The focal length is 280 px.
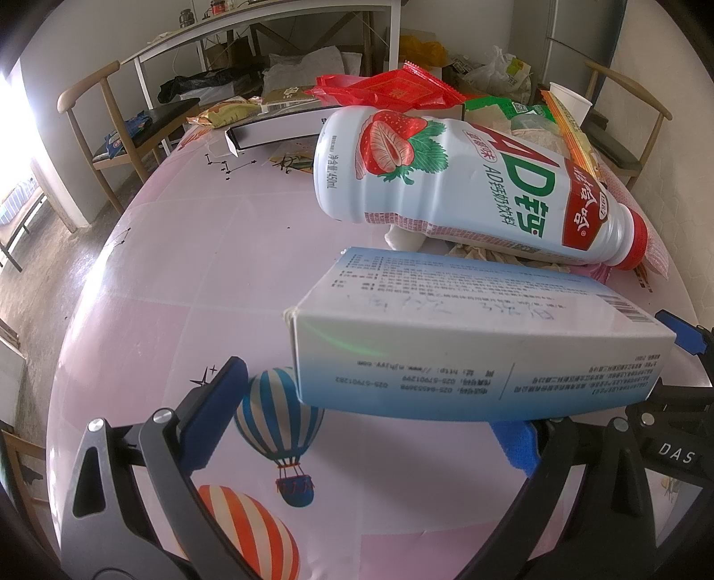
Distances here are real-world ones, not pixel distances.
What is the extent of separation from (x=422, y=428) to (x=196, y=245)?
174 mm

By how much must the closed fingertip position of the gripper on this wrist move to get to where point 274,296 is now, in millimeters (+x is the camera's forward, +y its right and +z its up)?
(9, -43, 29)

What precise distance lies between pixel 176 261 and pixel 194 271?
0.022 meters

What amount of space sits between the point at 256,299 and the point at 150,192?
0.646 ft

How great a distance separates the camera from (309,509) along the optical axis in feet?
0.270

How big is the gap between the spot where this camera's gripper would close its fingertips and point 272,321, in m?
0.045

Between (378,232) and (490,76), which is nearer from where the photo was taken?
(378,232)

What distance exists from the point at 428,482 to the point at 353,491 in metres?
0.030

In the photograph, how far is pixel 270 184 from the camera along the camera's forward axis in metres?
0.196

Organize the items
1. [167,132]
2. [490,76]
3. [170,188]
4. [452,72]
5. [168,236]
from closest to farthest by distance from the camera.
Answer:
[168,236]
[170,188]
[167,132]
[490,76]
[452,72]

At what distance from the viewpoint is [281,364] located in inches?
4.69

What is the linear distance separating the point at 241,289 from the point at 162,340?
0.057 meters

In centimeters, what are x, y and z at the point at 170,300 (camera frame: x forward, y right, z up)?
(13.9, -11.3, -1.0)

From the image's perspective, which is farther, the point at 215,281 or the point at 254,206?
the point at 254,206

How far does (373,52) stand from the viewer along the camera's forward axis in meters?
1.057

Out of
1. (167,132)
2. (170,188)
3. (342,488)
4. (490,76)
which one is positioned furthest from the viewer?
(490,76)

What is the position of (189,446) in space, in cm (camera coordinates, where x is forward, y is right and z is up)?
(6.3, -5.3, -5.0)

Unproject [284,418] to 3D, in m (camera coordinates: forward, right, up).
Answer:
(0.105, -0.032, -0.057)

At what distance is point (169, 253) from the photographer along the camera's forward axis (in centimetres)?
16.1

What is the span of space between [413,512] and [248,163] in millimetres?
270

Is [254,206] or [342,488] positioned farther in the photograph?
[254,206]

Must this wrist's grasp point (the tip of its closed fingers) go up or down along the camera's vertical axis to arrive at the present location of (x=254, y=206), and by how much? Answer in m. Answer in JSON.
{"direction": "up", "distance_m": 0.091}

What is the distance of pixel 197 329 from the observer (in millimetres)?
129

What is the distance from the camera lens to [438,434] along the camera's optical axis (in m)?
0.101

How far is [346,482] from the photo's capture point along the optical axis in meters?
0.090

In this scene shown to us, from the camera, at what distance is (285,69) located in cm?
73.4

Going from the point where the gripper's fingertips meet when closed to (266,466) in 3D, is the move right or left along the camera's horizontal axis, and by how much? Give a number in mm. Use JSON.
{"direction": "left", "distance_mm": 38}
